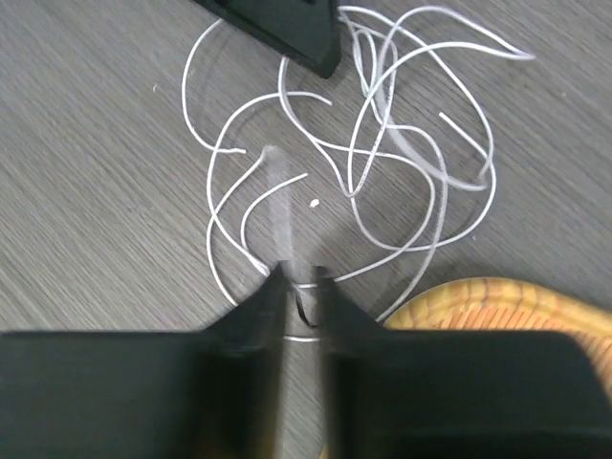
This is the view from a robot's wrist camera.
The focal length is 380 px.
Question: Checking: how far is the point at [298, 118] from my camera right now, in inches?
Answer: 7.8 in

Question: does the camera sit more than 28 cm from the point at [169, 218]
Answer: nope

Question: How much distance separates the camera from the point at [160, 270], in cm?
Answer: 20.8 cm

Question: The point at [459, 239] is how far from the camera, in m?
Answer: 0.185 m

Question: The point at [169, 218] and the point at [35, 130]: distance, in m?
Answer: 0.103 m

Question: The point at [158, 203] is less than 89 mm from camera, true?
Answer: nope

